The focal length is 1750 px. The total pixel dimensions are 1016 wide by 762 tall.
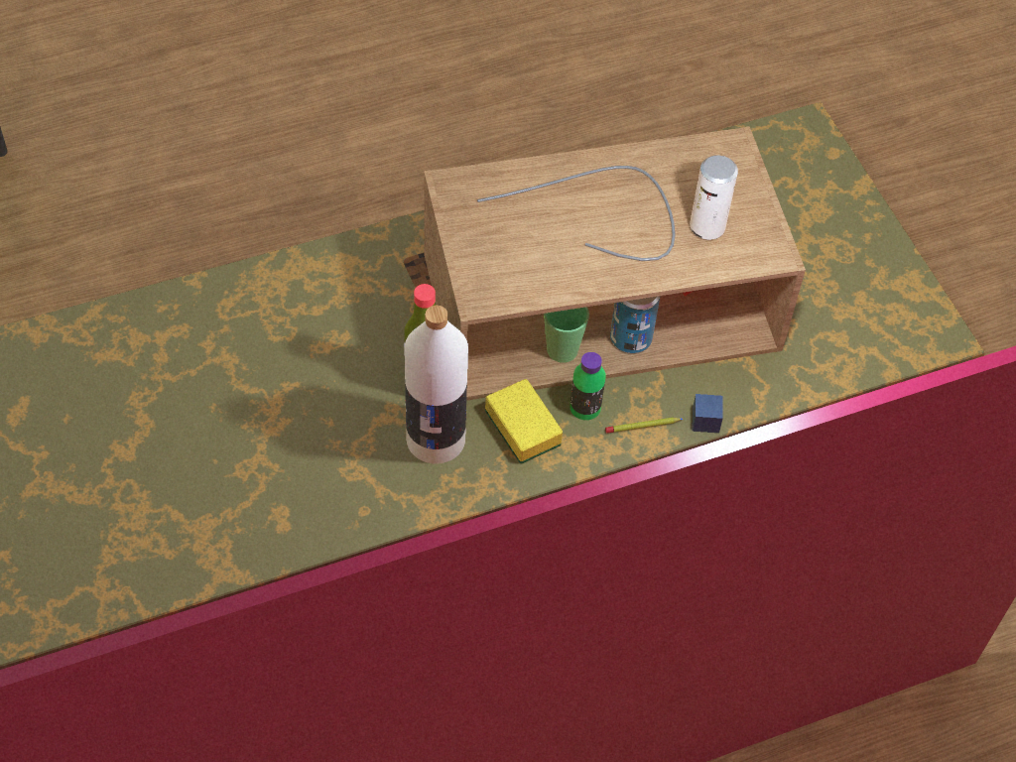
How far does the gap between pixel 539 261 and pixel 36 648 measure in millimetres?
888

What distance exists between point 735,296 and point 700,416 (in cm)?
26.1

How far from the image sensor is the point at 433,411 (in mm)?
2459

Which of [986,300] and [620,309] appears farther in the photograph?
[986,300]

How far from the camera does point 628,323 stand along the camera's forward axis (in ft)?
8.609

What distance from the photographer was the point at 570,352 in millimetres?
2649

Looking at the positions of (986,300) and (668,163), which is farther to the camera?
(986,300)

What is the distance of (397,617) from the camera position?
209.0 cm

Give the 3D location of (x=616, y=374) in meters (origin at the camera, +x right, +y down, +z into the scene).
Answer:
(0.166, -0.010, 2.669)

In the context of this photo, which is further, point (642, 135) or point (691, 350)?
point (642, 135)

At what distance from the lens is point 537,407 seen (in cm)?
259.2

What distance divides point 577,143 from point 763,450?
176.6 centimetres

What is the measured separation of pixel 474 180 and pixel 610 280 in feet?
0.888

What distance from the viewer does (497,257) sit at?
2538mm

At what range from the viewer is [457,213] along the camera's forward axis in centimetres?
258.1

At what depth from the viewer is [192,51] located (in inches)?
152.28

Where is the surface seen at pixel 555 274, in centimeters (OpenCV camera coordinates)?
(6.8, -15.4, 252.4)
